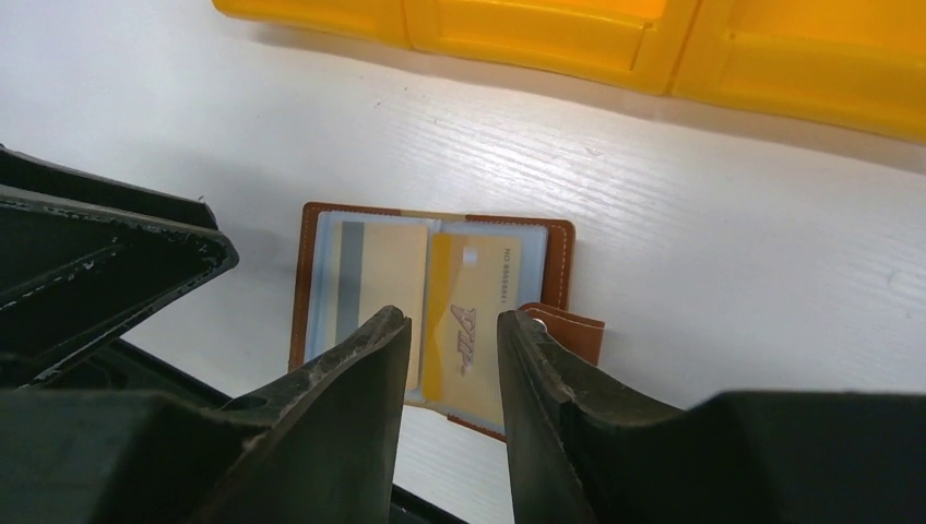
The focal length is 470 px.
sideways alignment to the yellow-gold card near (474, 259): Right by 1.0 cm.
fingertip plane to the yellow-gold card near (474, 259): 6.9 cm.
